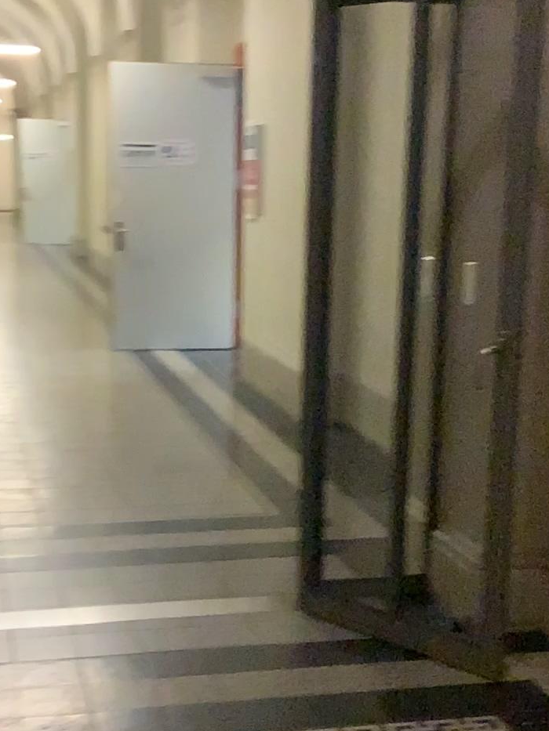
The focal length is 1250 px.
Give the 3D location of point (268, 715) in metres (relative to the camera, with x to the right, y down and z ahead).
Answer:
(-0.02, 0.99, 3.51)

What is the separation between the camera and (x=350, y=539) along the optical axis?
4.41 meters

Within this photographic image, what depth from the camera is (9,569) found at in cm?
462

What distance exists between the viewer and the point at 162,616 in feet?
14.0

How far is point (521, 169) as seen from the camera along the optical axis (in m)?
3.61

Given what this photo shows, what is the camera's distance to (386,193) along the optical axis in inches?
193

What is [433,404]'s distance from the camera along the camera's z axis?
4482mm

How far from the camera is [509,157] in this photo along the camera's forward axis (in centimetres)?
361

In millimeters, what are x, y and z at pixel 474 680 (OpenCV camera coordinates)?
(606, 957, 3804)

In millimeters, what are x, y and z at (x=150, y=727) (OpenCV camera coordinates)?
(-340, 997, 3416)

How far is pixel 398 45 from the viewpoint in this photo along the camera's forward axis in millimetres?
4730

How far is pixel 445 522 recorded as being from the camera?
14.5ft
